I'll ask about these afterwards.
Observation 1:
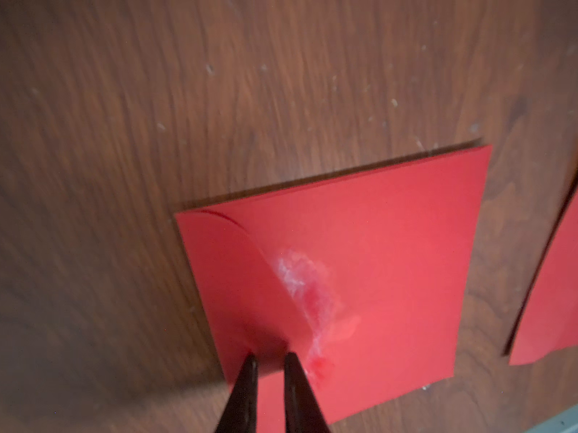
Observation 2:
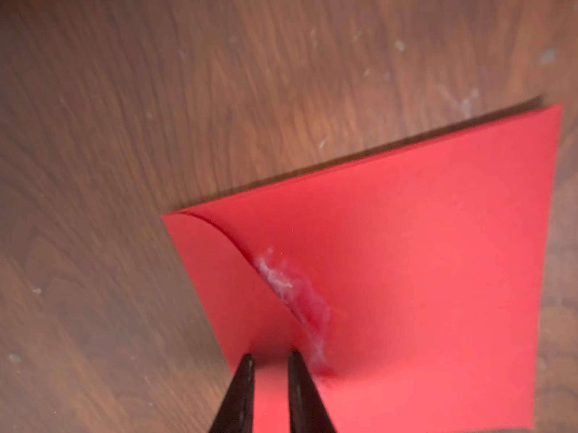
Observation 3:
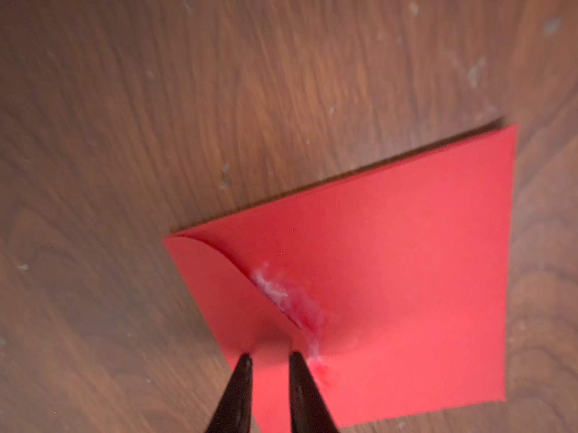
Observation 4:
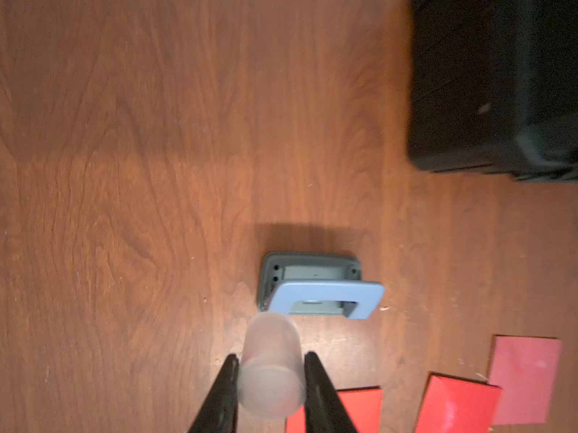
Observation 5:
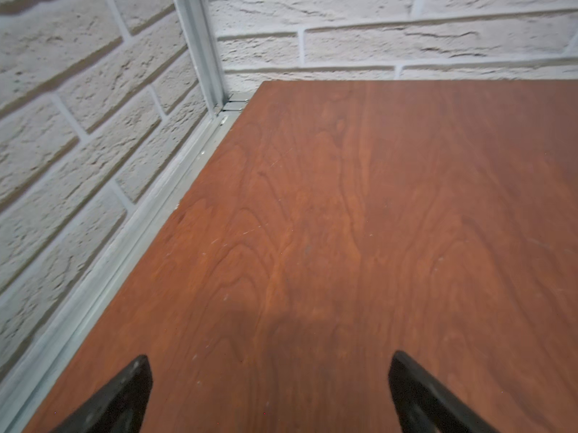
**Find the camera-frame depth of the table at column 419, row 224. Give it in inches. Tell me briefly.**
Close to 8.8 in.

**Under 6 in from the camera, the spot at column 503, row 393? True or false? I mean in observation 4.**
False.

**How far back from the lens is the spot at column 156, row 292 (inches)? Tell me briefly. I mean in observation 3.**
About 3.6 in from the camera.

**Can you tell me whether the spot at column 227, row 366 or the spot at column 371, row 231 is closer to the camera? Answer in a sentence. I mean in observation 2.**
The spot at column 371, row 231 is closest.

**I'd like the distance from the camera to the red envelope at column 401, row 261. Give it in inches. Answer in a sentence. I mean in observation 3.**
The red envelope at column 401, row 261 sits about 3.5 in away.

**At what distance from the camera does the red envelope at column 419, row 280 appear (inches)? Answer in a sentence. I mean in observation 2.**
The depth is 3.1 in.

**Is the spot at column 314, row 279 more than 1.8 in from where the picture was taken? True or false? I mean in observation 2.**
True.

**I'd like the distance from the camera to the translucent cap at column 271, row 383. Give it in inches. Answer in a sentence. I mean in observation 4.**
The camera is 3.0 in from the translucent cap at column 271, row 383.

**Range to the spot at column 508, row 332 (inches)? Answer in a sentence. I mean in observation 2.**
It's about 3.3 in away.

